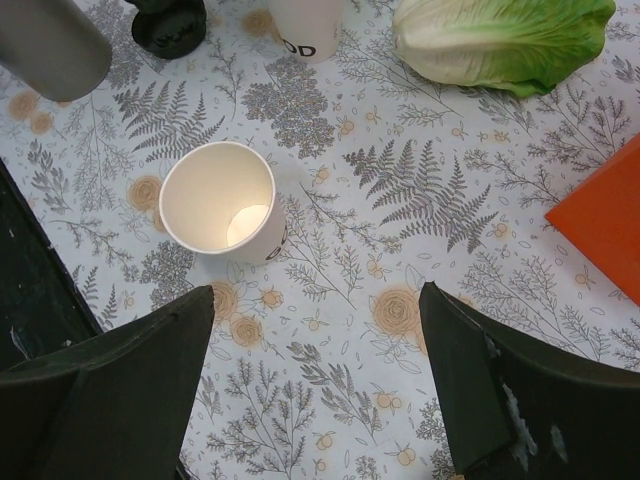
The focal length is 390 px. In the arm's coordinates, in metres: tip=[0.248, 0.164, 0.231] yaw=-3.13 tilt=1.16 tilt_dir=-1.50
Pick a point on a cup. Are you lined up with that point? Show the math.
Cup: pixel (307, 24)
Where the gripper would land, going straight down: (350, 333)
Gap right in the image: about -0.031 m
Gap up in the image: about 0.280 m
Image right, in the arm's axes = (cos(yaw), sin(yaw)) = (cos(-3.13), sin(-3.13)) = (-1.000, -0.012)
Image up, in the arm's axes = (-sin(yaw), cos(yaw)) = (0.012, -1.000)
Move = gap right * image right + gap up * image up = -0.031 * (-1.000, -0.012) + 0.280 * (0.012, -1.000) = (0.034, -0.280) m
New position = tip + move = (0.248, 0.164) + (0.034, -0.280) = (0.282, -0.116) m
Distance to move = sqrt(0.034^2 + (-0.280)^2) = 0.282 m
Lined up (within 0.02 m)? 0.282 >= 0.02, so no
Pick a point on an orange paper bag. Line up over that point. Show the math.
Orange paper bag: pixel (598, 215)
Where the gripper would land, going straight down: (350, 333)
Gap right in the image: about 0.193 m
Gap up in the image: about 0.082 m
Image right, in the arm's axes = (cos(yaw), sin(yaw)) = (cos(-3.13), sin(-3.13)) = (-1.000, -0.012)
Image up, in the arm's axes = (-sin(yaw), cos(yaw)) = (0.012, -1.000)
Move = gap right * image right + gap up * image up = 0.193 * (-1.000, -0.012) + 0.082 * (0.012, -1.000) = (-0.192, -0.084) m
New position = tip + move = (0.248, 0.164) + (-0.192, -0.084) = (0.056, 0.080) m
Distance to move = sqrt((-0.192)^2 + (-0.084)^2) = 0.210 m
Lined up already (within 0.02 m)? 0.210 >= 0.02, so no
